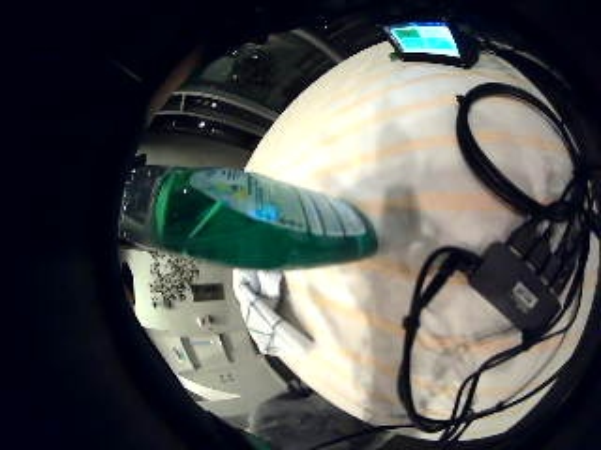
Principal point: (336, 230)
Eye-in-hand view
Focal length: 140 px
Which of these is closer to the viewer: the spot at pixel x=314, y=139 or the spot at pixel x=301, y=240? The spot at pixel x=301, y=240.
From the camera's point of view, which is nearer: the spot at pixel x=399, y=347 or the spot at pixel x=350, y=340? The spot at pixel x=399, y=347.
Tell me whether the spot at pixel x=359, y=113 is closer to the camera than the spot at pixel x=342, y=250. True or false? False.
